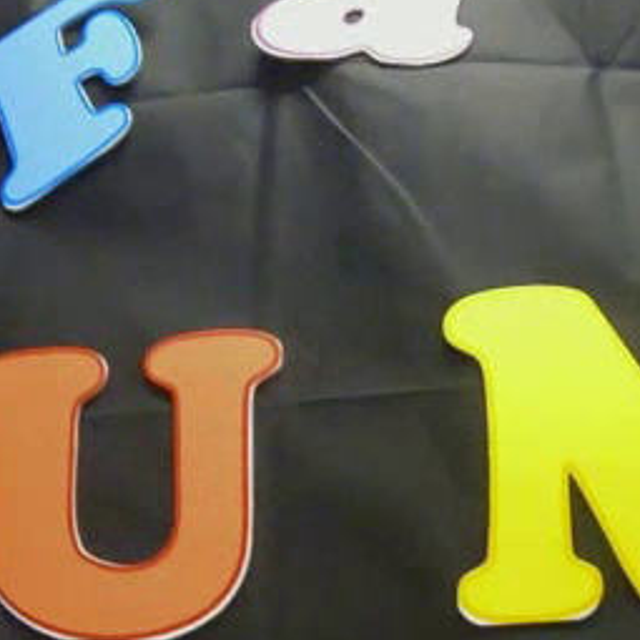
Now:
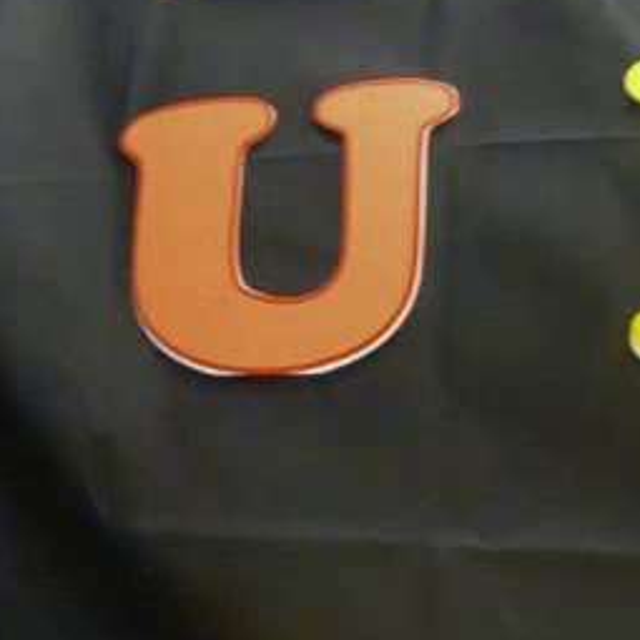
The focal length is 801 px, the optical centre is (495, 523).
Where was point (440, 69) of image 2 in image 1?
[266, 314]
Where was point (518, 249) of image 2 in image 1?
[346, 509]
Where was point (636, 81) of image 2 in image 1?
[454, 325]
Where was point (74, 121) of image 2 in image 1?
out of view
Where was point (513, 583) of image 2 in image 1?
out of view
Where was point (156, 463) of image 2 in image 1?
out of view
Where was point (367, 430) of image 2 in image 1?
out of view
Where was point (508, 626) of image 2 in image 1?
out of view
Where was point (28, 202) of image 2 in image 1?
out of view
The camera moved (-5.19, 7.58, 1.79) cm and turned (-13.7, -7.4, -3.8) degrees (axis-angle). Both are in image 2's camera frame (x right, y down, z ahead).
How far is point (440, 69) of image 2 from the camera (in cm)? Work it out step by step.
In image 1: (266, 314)
Lens distortion: too large to triangulate
Estimated depth ~ 58.3 cm
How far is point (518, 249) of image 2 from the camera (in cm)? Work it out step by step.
In image 1: (346, 509)
Lens distortion: too large to triangulate
Estimated depth ~ 59.9 cm
